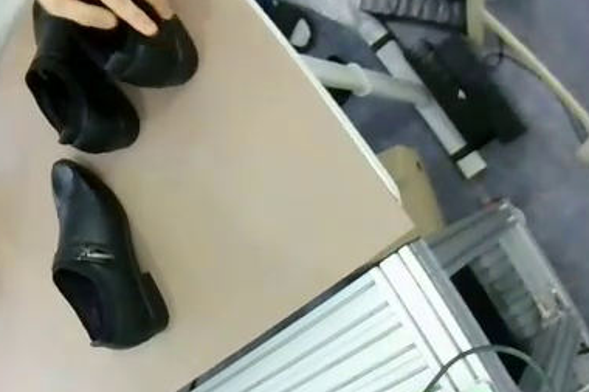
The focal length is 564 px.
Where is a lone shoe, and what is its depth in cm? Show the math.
Position in the image: (102, 260)
Edges: (51, 274), (132, 238)
Size in the image = sqrt((132 - 51)^2 + (274 - 238)^2) = 89 px
Physical size: about 11.1 cm
Distance from the camera = focal length * physical size / size in the image = 564 * 11.1 / 89 = 70.3 cm
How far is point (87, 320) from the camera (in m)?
0.67
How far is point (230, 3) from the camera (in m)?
0.55
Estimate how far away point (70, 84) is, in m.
0.59
